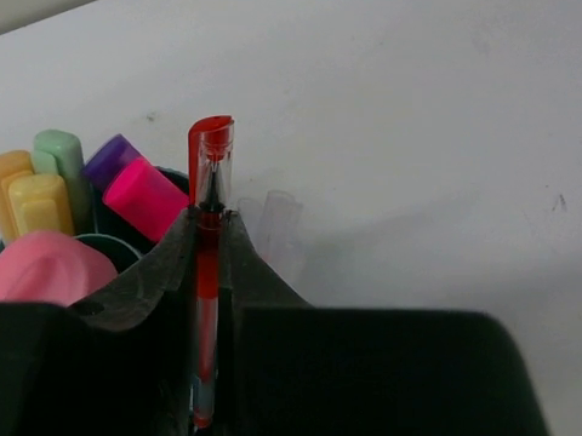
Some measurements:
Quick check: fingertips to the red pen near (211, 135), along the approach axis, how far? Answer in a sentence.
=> Along where the gripper points, the separation between its tips and the red pen near (211, 135) is 0.009 m.
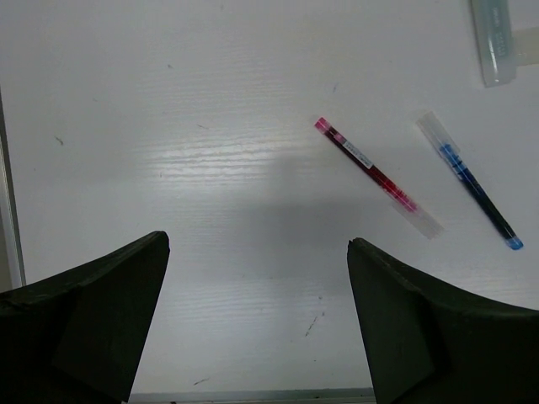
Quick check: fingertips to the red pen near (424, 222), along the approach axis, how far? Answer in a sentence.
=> Along where the gripper points, the separation between its tips and the red pen near (424, 222) is 0.089 m.
